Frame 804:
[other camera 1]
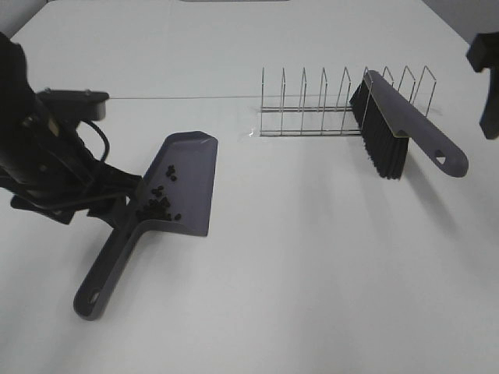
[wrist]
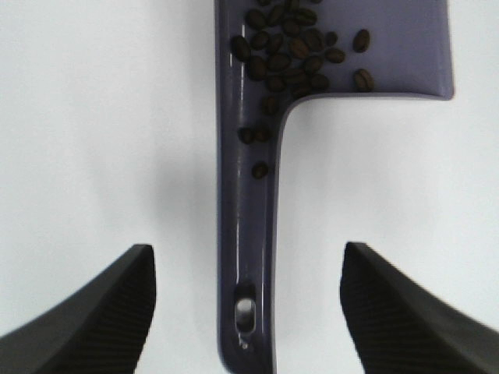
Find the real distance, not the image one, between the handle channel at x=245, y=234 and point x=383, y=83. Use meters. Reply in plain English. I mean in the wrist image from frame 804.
That's roughly 0.107 m.
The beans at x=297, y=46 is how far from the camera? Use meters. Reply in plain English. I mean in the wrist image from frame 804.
I'd say 0.189 m.
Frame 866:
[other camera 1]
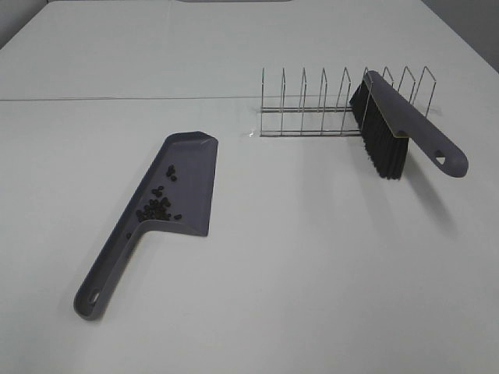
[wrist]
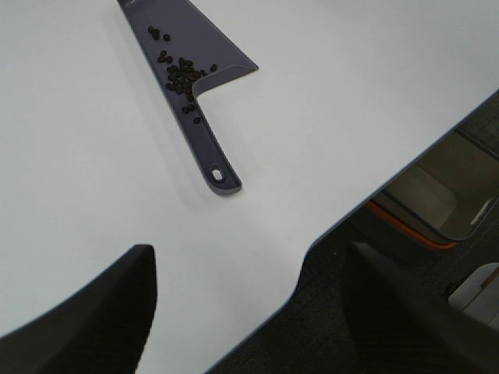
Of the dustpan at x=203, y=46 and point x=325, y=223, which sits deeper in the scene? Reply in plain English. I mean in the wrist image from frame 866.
Farther: the dustpan at x=203, y=46
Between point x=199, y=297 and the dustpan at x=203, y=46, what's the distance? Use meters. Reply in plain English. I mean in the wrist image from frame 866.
Close to 0.301 m.
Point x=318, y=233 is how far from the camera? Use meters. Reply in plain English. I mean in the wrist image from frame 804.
That's 0.212 m.
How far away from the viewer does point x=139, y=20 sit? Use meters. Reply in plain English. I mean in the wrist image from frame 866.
I'd say 0.509 m.
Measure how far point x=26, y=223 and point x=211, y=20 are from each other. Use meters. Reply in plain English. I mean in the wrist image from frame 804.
Around 0.141 m, point to point.
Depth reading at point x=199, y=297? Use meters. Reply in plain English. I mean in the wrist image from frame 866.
0.336 m or so.
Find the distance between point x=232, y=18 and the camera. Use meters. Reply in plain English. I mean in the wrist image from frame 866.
0.509 m.
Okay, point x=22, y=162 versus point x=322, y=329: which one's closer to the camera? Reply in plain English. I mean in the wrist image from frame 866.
Point x=22, y=162 is closer to the camera.
